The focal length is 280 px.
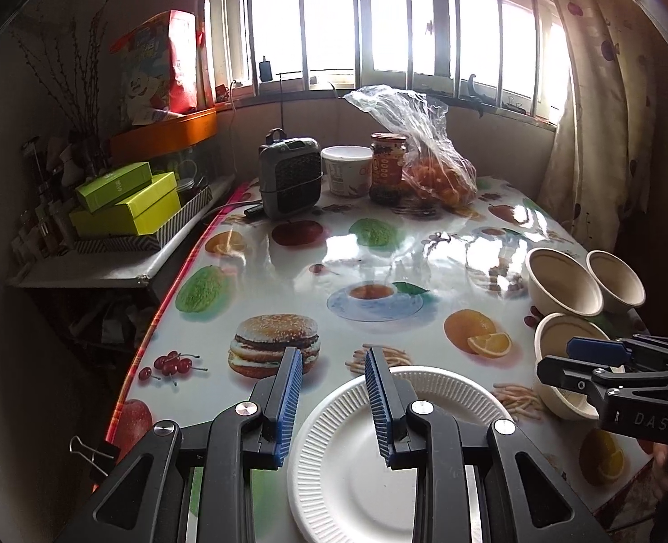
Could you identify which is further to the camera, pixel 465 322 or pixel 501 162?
pixel 501 162

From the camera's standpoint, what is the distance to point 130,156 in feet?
1.69

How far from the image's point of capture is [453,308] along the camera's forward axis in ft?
0.98

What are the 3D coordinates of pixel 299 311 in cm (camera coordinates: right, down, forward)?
(-3.8, 4.4, 30.5)

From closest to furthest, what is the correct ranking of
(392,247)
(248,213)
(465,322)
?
(465,322) → (392,247) → (248,213)

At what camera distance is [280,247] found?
0.41 meters

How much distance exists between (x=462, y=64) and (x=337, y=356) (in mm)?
807

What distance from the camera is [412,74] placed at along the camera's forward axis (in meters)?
0.59

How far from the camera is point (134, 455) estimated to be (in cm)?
4.9

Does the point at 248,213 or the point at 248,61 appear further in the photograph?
the point at 248,61

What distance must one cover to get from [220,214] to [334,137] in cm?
39.1

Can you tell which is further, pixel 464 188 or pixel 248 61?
pixel 248 61

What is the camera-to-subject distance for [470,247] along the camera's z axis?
15.77 inches

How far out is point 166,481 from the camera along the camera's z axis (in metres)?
0.04

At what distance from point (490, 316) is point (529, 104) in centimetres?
79.6

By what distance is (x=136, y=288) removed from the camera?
404 mm

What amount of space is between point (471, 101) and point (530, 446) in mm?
845

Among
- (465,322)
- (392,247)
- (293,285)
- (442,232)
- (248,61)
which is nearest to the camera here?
(465,322)

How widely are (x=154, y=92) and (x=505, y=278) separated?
0.81m

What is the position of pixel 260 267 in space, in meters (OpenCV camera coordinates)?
(-0.100, -0.006, 0.371)

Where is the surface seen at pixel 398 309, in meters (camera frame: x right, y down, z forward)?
(0.072, 0.042, 0.303)

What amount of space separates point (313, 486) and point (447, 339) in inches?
7.62

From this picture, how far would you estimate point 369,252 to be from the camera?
15.32 inches
